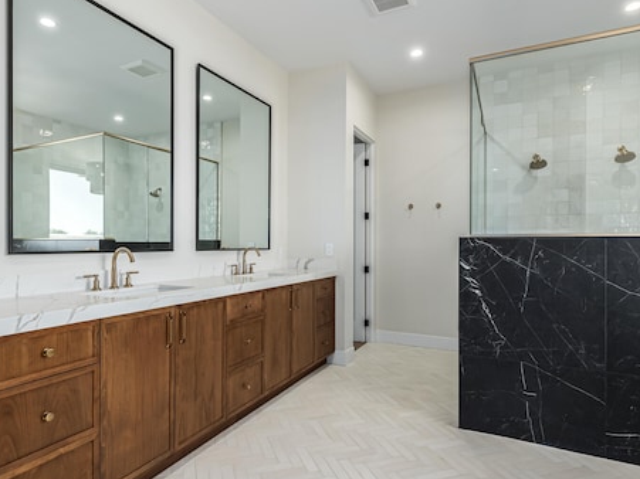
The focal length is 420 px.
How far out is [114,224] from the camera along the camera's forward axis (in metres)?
2.38

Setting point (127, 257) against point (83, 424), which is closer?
point (83, 424)

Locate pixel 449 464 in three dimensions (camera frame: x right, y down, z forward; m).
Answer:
(0.70, 1.23, 2.28)

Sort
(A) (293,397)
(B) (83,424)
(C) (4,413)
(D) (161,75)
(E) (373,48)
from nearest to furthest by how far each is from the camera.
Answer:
(C) (4,413)
(B) (83,424)
(D) (161,75)
(A) (293,397)
(E) (373,48)

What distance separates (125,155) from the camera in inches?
96.9

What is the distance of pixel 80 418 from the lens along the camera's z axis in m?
1.62

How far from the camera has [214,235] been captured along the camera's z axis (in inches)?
128

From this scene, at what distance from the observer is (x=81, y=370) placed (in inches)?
64.3

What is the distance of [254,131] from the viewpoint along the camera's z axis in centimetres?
382

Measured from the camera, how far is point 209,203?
3199 mm

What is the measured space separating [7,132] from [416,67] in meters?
3.74

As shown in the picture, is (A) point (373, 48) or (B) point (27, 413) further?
(A) point (373, 48)

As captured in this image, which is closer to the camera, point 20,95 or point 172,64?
point 20,95

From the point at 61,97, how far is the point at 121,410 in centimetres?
159

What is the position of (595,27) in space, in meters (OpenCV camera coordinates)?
(2.29, -1.77, 3.65)

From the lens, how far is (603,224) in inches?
97.7

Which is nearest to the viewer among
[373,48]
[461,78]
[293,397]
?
[293,397]

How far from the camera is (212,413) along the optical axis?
2.39 meters

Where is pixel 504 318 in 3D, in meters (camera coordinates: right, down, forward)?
(1.14, 0.49, 2.63)

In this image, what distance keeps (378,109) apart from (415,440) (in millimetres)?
3863

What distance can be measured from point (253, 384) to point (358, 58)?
10.5ft

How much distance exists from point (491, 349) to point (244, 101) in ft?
9.08

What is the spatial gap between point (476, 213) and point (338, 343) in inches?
78.8
